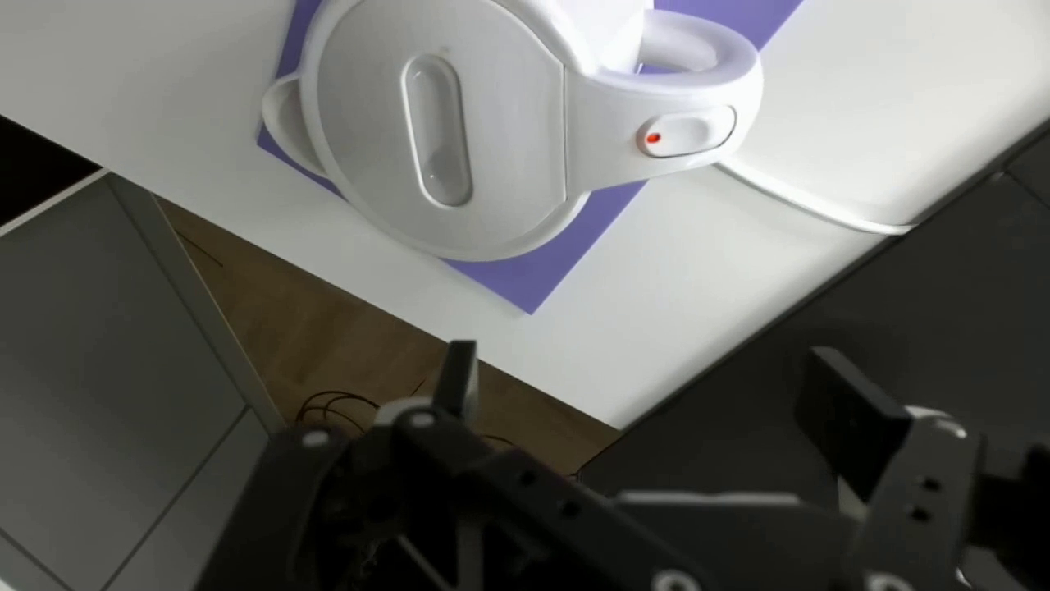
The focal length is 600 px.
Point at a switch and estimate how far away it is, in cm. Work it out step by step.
Pixel: (679, 134)
Endpoints: (684, 112), (691, 153)
Apparent size = sqrt((691 - 684)**2 + (153 - 112)**2) = 42 px
True size ~ 1.6 cm
Distance from the camera = focal length * true size / apparent size = 600 * 1.6 / 42 = 22.9 cm
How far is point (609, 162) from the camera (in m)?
0.235
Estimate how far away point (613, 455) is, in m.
0.599
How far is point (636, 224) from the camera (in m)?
0.444
